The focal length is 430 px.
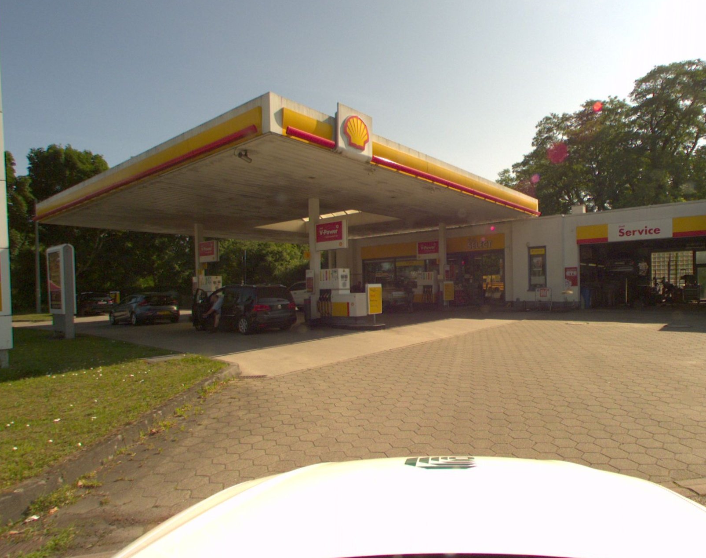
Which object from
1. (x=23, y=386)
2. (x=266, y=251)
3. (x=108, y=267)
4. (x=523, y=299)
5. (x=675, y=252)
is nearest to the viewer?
(x=23, y=386)

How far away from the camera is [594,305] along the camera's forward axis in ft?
64.2

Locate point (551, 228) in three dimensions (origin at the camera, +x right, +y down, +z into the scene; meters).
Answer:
(9.62, -2.44, 19.31)

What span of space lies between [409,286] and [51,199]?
53.0 feet

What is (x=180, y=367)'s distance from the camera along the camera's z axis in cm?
848

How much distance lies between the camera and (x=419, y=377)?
713cm

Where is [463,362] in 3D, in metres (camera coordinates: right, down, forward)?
(2.22, 1.62, 8.14)

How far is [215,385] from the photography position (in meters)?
7.11

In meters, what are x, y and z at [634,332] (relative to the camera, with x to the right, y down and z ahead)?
(7.59, 1.41, 10.27)

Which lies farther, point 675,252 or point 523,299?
point 675,252

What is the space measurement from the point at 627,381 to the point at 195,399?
634cm

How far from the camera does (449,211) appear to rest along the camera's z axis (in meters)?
19.2

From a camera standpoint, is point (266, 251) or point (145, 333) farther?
point (266, 251)

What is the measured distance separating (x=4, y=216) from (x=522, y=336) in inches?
443

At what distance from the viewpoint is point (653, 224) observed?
16242 mm

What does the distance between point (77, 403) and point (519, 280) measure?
18.6m

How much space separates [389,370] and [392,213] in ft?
42.6

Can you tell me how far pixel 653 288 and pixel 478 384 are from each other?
2232cm

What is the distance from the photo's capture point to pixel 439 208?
1853 centimetres

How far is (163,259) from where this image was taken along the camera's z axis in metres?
38.6

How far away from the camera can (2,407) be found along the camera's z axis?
6.30 meters

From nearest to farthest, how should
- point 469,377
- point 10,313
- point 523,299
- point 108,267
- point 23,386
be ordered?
point 469,377 < point 23,386 < point 10,313 < point 523,299 < point 108,267

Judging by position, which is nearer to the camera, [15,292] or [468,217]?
[15,292]
